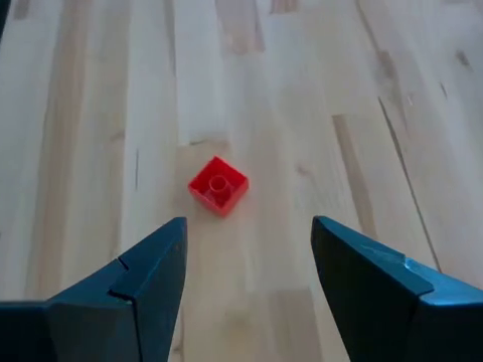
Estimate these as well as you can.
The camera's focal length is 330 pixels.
Prompt: How far are the tips of the gripper jaws from the single red block at [217, 186]? (Unit: cm)
Response: 13.4

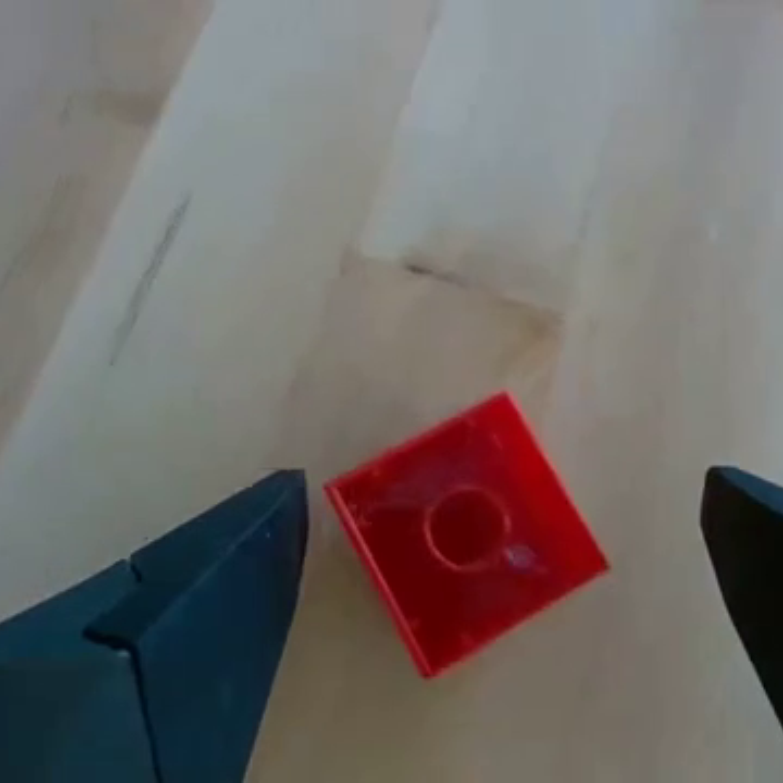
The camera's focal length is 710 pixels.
Prompt: How far are the tips of the gripper jaws from the single red block at [466, 536]? (Unit: cm)
Response: 1.1

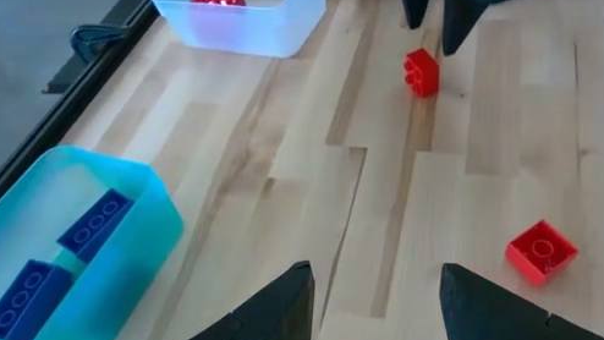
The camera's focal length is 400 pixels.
Prompt: How far are the tips of the gripper jaws from the teal bin at [132, 219]? (Unit: cm)
Response: 24.0

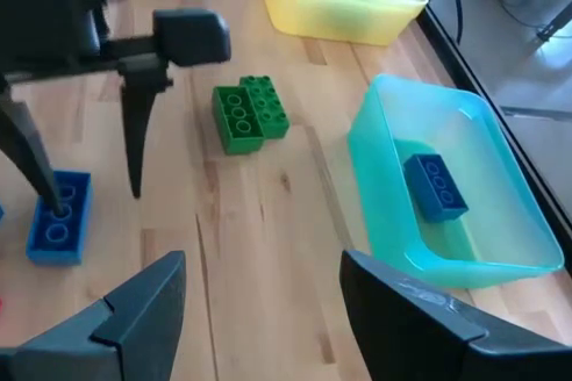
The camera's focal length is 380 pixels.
Prompt: How far are the tips of the gripper jaws from the narrow blue block? (Unit: cm)
Response: 19.1

